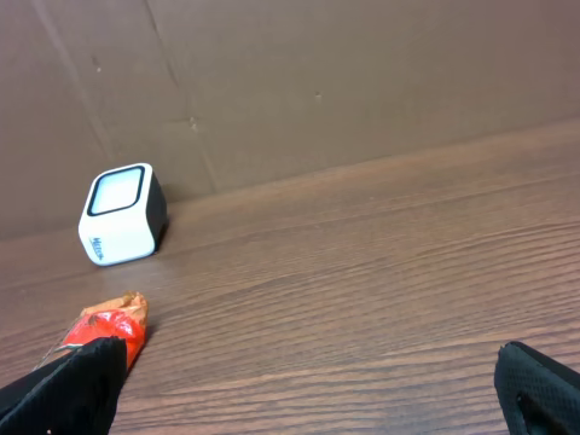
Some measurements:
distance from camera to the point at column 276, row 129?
60.7 centimeters
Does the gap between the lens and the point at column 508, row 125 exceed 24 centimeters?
Yes
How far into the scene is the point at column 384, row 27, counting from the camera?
53.4 centimeters
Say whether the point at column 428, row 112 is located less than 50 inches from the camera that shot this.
Yes
